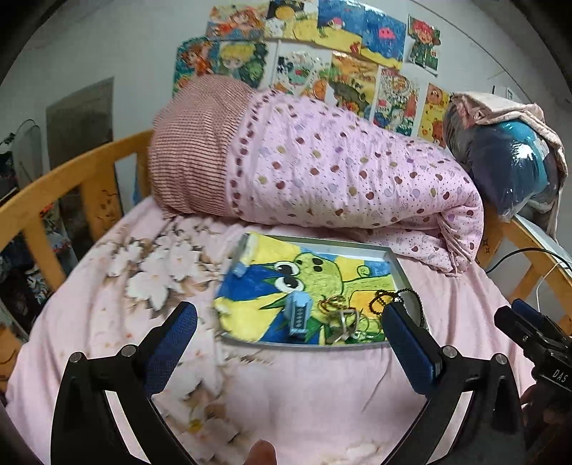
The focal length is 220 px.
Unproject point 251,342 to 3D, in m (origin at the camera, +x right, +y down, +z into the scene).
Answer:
(-0.049, 0.140, 0.278)

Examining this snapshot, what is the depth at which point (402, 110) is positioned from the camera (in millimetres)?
946

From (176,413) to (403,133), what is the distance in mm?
1429

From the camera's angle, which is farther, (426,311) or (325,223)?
(325,223)

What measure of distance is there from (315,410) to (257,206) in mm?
407

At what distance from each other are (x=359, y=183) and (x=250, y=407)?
1.449ft

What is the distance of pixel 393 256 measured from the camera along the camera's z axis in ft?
1.55

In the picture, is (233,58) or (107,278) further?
(233,58)

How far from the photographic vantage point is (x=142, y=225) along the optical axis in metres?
0.46

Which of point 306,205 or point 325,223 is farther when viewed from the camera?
point 325,223

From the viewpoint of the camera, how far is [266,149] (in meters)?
0.46

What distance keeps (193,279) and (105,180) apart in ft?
1.13

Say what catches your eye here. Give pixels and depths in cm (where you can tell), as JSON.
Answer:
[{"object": "wooden bed rail", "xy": [72, 178]}, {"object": "light blue hair clip", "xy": [298, 315], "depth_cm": 30.0}, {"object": "black bead chain", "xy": [389, 297]}, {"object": "rolled pink dotted quilt", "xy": [340, 171], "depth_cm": 43.9}, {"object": "shallow grey tray", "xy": [395, 259], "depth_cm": 46.5}]

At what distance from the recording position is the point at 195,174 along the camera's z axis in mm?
450

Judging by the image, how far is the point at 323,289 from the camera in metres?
0.41

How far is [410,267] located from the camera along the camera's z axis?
497mm

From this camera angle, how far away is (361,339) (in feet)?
1.06

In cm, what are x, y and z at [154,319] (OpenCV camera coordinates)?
(-21.4, 12.6, 29.2)
